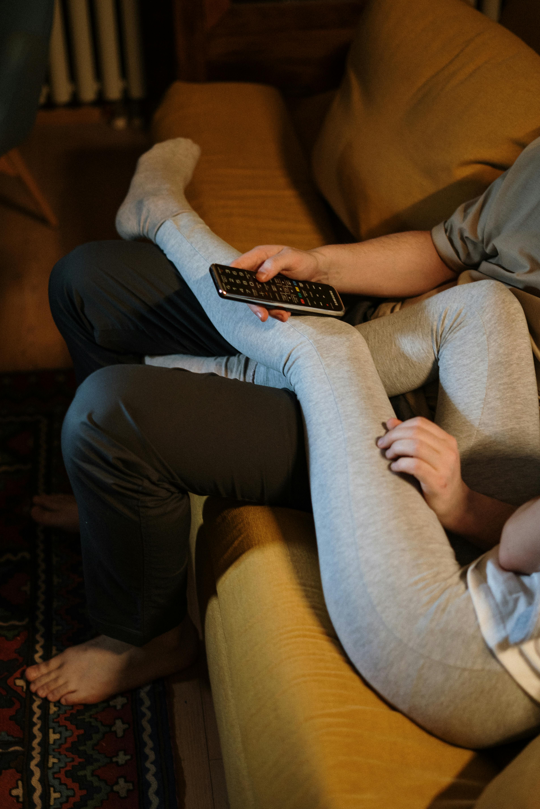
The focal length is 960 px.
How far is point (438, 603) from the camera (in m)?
0.957
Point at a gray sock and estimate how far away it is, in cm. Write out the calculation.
Position in the image: (158, 188)
Edge pixels: (127, 238), (187, 138)
Size in pixels = sqrt((187 - 127)^2 + (238 - 138)^2) = 117 px
Actual size ≈ 18.0 cm
Distance = focal length * actual size / size in pixels = 960 * 18.0 / 117 = 147.7 cm
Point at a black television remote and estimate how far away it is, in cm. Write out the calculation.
Position in the image: (276, 291)
Edge pixels: (210, 273), (344, 307)
Size in pixels = sqrt((344 - 210)^2 + (307 - 273)^2) = 138 px
Actual size ≈ 17.5 cm
Distance = focal length * actual size / size in pixels = 960 * 17.5 / 138 = 121.7 cm
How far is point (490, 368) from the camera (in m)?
1.136
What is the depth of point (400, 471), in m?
1.047
